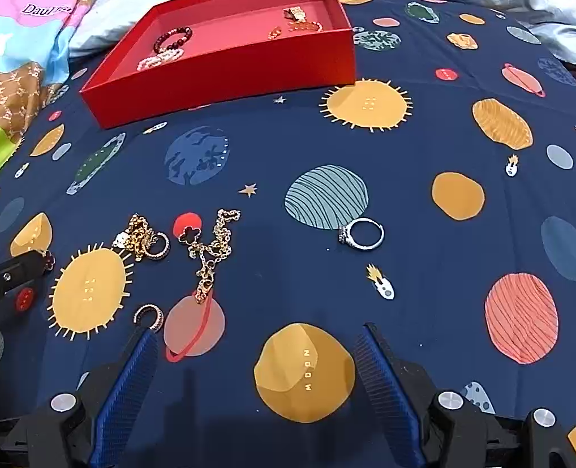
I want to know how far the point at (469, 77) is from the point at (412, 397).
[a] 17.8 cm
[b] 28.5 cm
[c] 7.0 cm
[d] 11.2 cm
b
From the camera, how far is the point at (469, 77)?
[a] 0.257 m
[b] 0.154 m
a
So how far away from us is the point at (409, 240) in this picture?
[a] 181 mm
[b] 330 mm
a
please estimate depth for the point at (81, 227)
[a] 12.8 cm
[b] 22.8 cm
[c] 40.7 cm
b
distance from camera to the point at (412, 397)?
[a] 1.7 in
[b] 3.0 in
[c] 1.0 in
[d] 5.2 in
b
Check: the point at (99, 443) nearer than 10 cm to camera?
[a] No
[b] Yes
b
